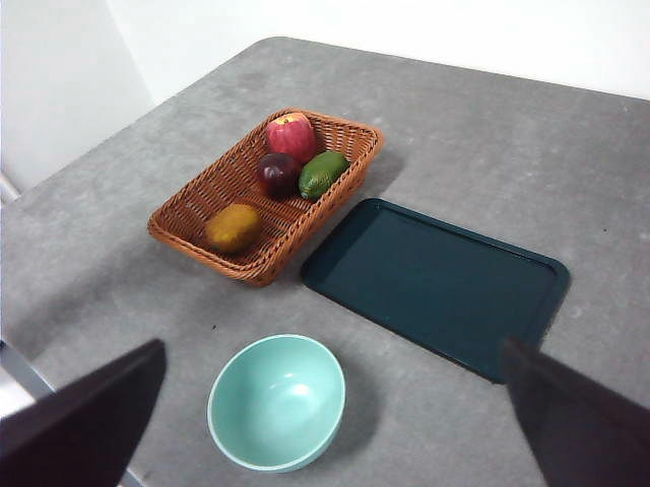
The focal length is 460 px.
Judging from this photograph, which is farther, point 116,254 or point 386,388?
point 116,254

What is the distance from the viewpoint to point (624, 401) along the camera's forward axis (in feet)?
0.285

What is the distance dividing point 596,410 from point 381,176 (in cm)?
58.4

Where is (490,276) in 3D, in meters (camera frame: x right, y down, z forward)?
(0.172, 0.038, 0.503)

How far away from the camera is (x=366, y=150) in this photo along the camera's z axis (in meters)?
0.594

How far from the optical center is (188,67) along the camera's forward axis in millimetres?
1284

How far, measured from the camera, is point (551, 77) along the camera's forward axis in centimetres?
74.6

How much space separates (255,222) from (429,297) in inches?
9.00

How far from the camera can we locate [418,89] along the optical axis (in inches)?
31.18

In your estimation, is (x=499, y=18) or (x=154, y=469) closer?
(x=154, y=469)

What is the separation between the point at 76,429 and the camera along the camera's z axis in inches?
3.42

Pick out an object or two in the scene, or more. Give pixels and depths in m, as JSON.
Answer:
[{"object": "plate", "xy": [437, 283], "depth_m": 0.508}, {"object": "brown wicker basket", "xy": [197, 203], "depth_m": 0.611}, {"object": "yellow-brown fruit", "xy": [235, 226], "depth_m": 0.553}]

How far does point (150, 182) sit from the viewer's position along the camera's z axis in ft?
2.395

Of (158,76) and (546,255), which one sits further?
(158,76)

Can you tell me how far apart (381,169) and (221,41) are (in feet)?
2.325

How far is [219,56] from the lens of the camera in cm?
118.2

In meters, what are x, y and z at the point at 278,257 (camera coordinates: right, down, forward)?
(-0.060, 0.017, 0.505)

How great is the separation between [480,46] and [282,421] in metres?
0.683
